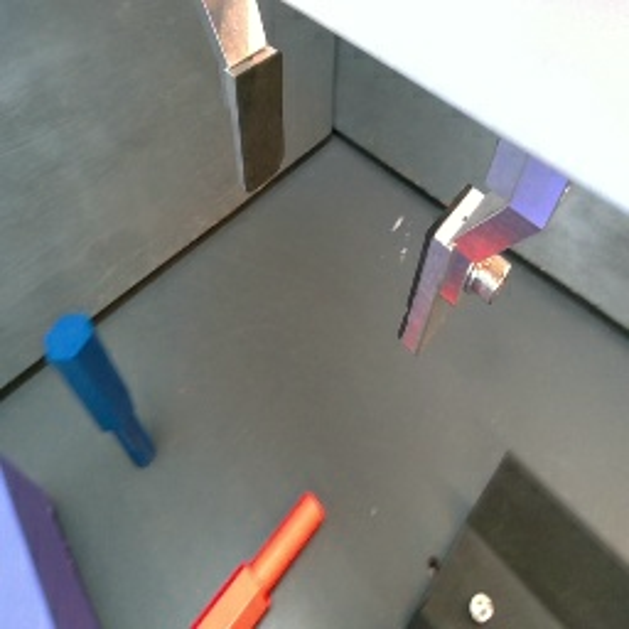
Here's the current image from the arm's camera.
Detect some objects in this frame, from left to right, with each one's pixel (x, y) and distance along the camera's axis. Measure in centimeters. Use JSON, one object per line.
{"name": "blue plastic peg", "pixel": [74, 347], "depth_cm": 17.6}
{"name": "red plastic peg", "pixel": [244, 598], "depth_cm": 19.6}

